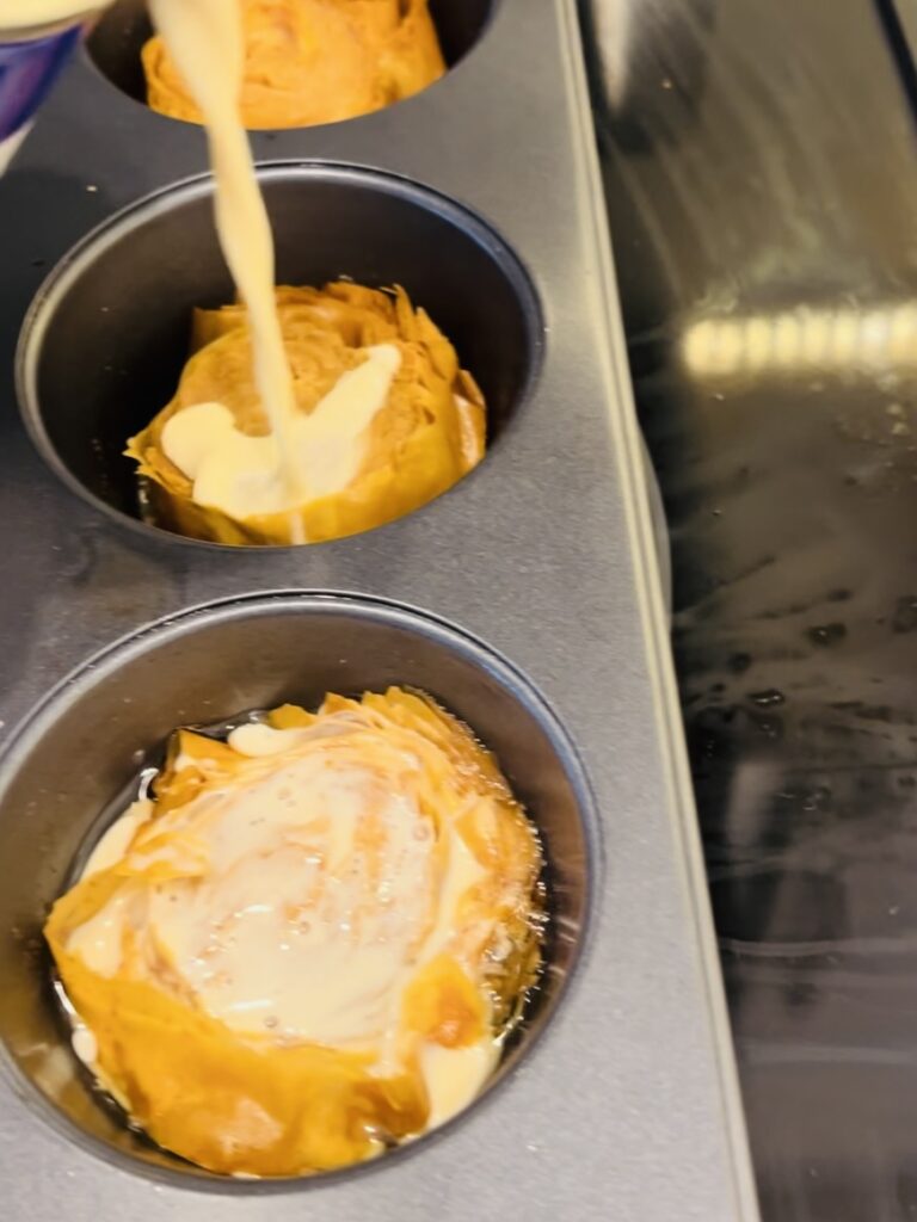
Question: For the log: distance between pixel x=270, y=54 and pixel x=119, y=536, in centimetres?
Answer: Approximately 8.9 cm

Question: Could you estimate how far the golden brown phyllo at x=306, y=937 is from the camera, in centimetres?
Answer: Approximately 21.2 cm

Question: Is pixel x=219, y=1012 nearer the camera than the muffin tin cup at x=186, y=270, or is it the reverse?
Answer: Pixel x=219, y=1012

